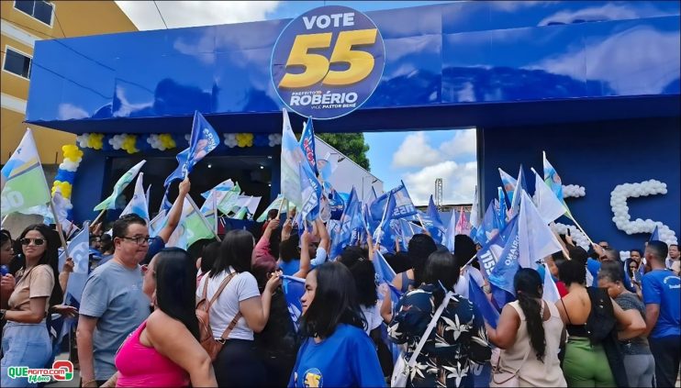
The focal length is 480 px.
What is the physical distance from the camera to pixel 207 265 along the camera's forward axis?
3775 mm

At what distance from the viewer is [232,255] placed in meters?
3.37

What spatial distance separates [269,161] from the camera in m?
13.2

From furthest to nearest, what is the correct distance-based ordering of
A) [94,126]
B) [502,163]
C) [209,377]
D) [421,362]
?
[94,126], [502,163], [421,362], [209,377]

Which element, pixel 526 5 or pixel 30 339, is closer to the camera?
pixel 30 339

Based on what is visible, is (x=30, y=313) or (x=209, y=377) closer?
(x=209, y=377)

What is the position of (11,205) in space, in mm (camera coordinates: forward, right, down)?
(3723, -2542, 85)

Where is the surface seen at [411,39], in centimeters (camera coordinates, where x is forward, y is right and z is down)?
(966, 143, -309)

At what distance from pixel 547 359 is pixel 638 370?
1464 mm

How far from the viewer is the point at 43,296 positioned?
11.2 feet

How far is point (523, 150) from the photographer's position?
10258 mm

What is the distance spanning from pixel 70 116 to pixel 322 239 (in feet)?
32.5

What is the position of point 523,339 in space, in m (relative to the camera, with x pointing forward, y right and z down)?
(3.31, 1.26, 1.00)

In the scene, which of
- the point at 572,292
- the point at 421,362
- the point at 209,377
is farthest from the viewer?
the point at 572,292

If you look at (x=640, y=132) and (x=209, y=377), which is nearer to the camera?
(x=209, y=377)

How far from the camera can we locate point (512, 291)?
400cm

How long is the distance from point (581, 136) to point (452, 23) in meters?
3.50

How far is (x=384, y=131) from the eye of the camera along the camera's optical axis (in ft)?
37.4

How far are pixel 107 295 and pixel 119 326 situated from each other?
0.74 feet

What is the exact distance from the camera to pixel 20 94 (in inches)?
427

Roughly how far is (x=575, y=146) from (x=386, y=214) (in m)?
5.00

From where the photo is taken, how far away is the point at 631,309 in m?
4.01

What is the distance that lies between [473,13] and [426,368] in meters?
8.10
